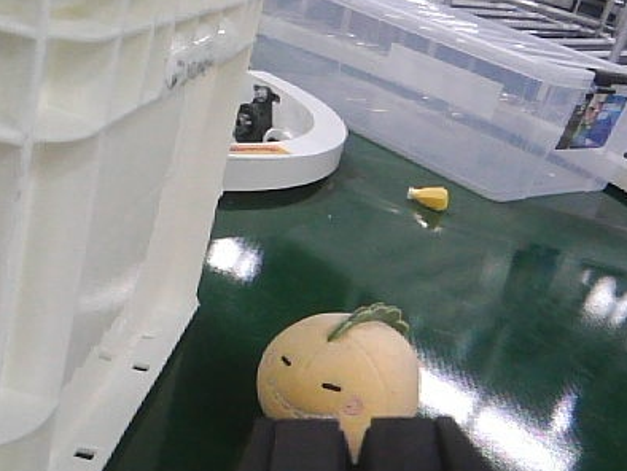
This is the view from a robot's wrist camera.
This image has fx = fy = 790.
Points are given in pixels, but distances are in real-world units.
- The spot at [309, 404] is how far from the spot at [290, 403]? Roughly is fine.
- 1 cm.
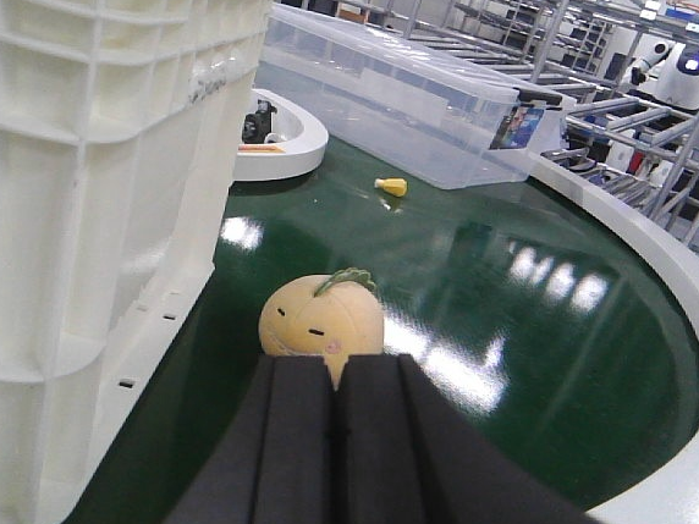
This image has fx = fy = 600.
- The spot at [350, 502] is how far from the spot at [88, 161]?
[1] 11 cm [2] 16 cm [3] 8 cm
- 2
